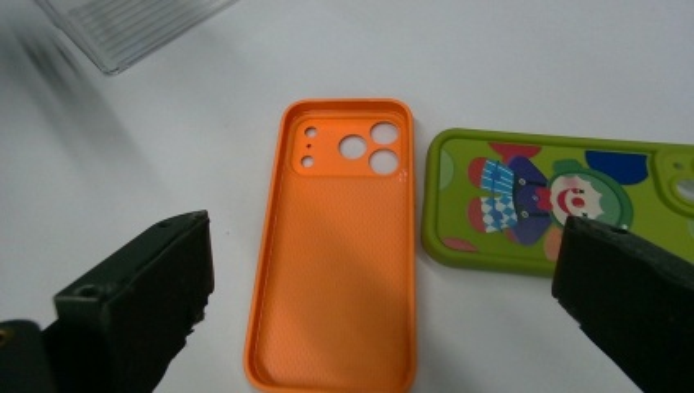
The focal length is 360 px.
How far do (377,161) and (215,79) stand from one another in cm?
13.1

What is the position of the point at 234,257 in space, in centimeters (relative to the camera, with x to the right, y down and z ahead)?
(-5.9, 3.3, 18.8)

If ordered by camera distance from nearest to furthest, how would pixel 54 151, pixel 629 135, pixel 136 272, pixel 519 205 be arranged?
1. pixel 136 272
2. pixel 519 205
3. pixel 629 135
4. pixel 54 151

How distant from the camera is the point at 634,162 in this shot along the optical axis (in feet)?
0.590

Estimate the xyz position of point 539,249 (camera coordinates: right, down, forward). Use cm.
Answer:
(9.0, 2.5, 16.5)

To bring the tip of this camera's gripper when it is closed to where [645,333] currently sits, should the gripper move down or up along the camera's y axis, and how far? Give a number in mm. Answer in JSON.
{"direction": "down", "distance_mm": 19}

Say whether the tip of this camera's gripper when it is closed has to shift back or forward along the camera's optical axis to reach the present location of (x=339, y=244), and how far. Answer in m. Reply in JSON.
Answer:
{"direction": "forward", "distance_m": 0.072}

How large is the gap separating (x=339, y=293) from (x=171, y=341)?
0.109 meters

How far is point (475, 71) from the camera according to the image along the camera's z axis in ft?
0.745

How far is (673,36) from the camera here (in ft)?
0.734

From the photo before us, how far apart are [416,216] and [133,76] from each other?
22.5 centimetres

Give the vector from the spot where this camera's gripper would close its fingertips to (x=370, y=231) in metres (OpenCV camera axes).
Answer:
(0.004, 0.012, 0.073)

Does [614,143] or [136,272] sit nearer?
[136,272]

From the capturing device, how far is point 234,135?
22.3 centimetres

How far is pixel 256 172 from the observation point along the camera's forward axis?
21.0 centimetres

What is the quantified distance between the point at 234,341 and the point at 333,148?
11.5 centimetres

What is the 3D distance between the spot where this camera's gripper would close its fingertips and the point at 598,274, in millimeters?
59

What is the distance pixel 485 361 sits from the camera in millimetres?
156

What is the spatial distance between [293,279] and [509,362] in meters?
0.105

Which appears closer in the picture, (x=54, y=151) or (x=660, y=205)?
(x=660, y=205)

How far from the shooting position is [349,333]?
165 millimetres

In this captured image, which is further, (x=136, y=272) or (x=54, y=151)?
(x=54, y=151)

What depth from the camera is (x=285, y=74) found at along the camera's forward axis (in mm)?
242

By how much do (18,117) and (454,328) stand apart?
1.030 ft

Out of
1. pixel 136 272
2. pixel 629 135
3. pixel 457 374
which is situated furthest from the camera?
pixel 629 135

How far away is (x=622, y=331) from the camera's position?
0.072 meters

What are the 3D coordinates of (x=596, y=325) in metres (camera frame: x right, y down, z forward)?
(0.055, 0.028, 0.078)
